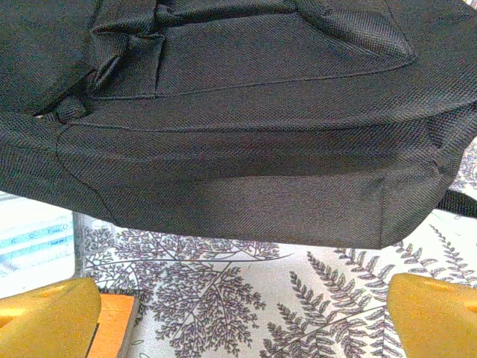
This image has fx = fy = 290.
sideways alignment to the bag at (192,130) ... 2.2 cm left
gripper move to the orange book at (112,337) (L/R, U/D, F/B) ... 6.7 cm left, 6.4 cm down and 3.0 cm forward
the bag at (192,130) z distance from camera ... 13.1 cm
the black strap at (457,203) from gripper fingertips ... 19.4 cm
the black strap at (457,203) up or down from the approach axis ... down
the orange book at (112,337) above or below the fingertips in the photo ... below
